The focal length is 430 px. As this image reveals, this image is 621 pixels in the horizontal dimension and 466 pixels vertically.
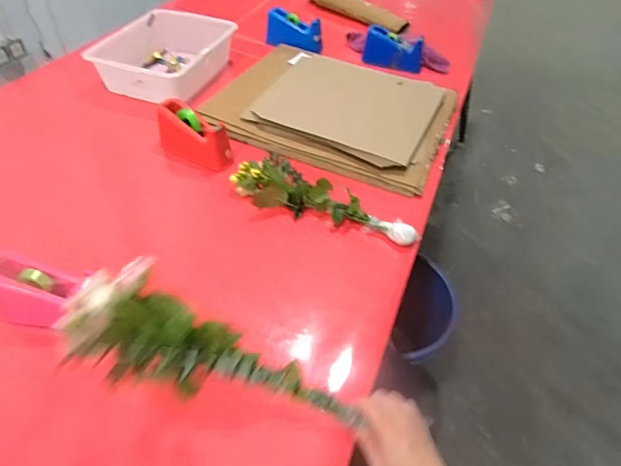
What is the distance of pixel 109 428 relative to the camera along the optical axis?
0.619 meters

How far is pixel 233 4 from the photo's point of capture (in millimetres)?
1717

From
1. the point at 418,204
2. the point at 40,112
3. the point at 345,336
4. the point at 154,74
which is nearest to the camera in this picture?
the point at 345,336

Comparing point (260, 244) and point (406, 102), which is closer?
point (260, 244)

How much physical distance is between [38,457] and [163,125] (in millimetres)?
725

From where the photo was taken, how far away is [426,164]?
1.089 meters

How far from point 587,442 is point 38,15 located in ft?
9.339

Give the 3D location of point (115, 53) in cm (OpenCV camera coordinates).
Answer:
(-59.9, -55.0, 133.2)

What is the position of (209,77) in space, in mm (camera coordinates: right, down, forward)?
(-315, -484, 1348)

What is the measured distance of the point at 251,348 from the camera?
0.707 m

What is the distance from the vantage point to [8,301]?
677 millimetres

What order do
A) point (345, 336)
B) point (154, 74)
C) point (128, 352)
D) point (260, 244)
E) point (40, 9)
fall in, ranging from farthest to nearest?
point (40, 9)
point (154, 74)
point (260, 244)
point (345, 336)
point (128, 352)

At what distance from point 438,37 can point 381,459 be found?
2224 millimetres

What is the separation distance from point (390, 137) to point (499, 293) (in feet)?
2.977

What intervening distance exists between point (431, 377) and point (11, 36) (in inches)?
92.34

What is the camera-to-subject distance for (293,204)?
942mm

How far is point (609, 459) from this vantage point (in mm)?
1326

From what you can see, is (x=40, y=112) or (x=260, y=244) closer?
(x=260, y=244)

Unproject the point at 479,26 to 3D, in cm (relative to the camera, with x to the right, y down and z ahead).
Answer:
(79.1, -96.9, 202.8)

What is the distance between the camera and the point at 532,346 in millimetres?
1558

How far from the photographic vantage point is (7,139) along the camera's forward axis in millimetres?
1171

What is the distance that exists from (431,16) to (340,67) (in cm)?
111.9

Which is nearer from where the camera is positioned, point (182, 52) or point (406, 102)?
point (406, 102)
